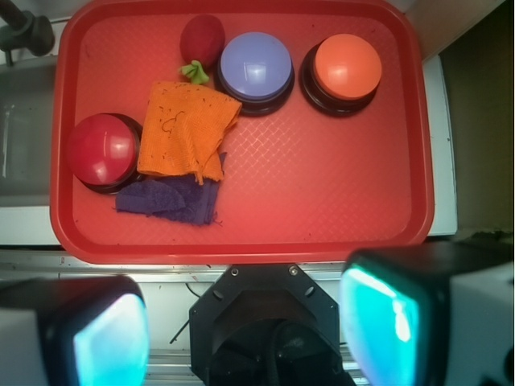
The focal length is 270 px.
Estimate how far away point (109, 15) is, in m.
0.290
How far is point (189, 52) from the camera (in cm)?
26.1
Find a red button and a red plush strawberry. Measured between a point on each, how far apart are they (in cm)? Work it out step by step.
Red button: at (101, 149), depth ≈ 24.8 cm
Red plush strawberry: at (202, 42), depth ≈ 25.7 cm
Difference across the image ≈ 14.4 cm
Depth difference = 25.7 - 24.8 = 0.9 cm
Distance = sqrt(difference across the image^2 + depth difference^2) = sqrt(14.4^2 + 0.9^2) = 14.4 cm
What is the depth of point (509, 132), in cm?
21.8
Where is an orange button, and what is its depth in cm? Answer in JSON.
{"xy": [346, 70], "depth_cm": 25.1}
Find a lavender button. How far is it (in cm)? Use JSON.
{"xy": [256, 67], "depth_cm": 25.4}
